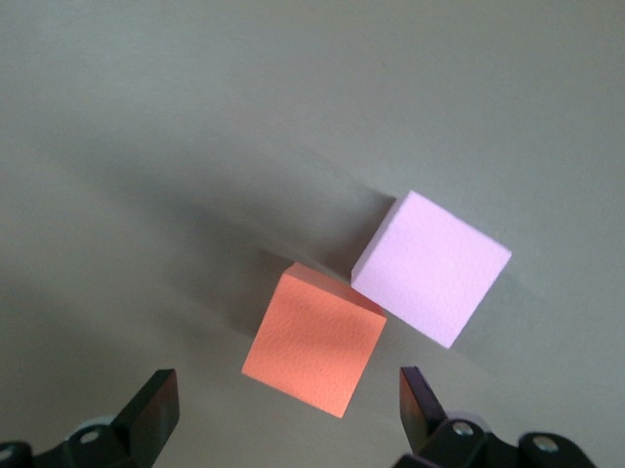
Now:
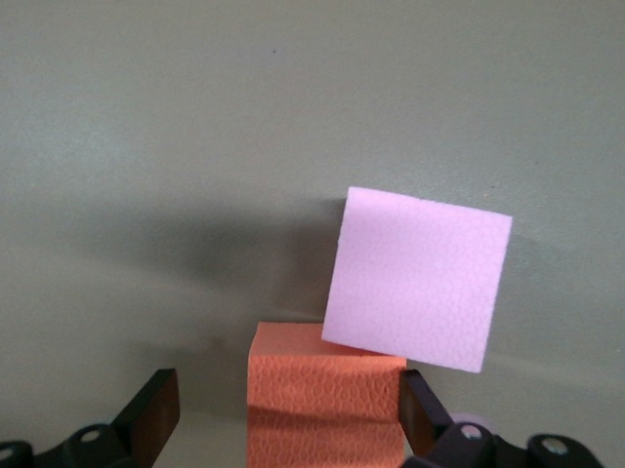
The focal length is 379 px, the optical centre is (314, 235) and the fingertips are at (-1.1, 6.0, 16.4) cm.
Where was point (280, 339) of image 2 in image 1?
[307, 275]
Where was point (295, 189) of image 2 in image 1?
[358, 175]
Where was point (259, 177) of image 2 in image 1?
[335, 156]
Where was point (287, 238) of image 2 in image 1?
[338, 209]
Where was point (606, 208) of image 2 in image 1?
[579, 276]
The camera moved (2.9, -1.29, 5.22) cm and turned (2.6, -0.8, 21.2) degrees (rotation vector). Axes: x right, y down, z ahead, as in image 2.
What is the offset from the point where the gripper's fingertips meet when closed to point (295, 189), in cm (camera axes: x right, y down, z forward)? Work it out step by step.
Match in image 1: (358, 175)
Lens distortion: small
Without the rotation = (358, 175) rotated by (-2.6, 0.8, -21.2) degrees = (342, 179)
Shift in x = 342 - 295 = 47 px
Pixels from centre = 342 - 314 = 28 px
Depth = (focal length * move right - pixels from centre * move ahead) / shift = (379 * 2.9 - 28 * 5.22) / 47 = (1099.1 - 146.16) / 47 = 952.94 / 47 = 20.3 cm
Right of the camera = (x - centre x) * depth / focal length = (295 - 314) * 20.3 / 379 = -1.0 cm
Down from the camera = (y - centre y) * depth / focal length = (189 - 235) * 20.3 / 379 = -2.5 cm
Offset = (right, down, depth) - fingertips = (-1.0, -2.5, 20.3) - (-1.1, 6.0, 16.4) = (0.1, -8.5, 3.9) cm
Between the fingers? no
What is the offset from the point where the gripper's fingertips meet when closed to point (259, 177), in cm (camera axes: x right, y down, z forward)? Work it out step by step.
Match in image 1: (335, 156)
Lens distortion: small
Without the rotation = (335, 156) rotated by (-2.6, 0.8, -21.2) degrees = (313, 170)
Shift in x = 313 - 259 = 54 px
Pixels from centre = 313 - 314 = -1 px
Depth = (focal length * move right - pixels from centre * move ahead) / shift = (379 * 2.9 - (-1) * 5.22) / 54 = (1099.1 - (-5.22)) / 54 = 1104.32 / 54 = 20.5 cm
Right of the camera = (x - centre x) * depth / focal length = (259 - 314) * 20.5 / 379 = -3.0 cm
Down from the camera = (y - centre y) * depth / focal length = (177 - 235) * 20.5 / 379 = -3.1 cm
Offset = (right, down, depth) - fingertips = (-3.0, -3.1, 20.5) - (-1.1, 6.0, 16.4) = (-1.9, -9.1, 4.1) cm
Between the fingers? no
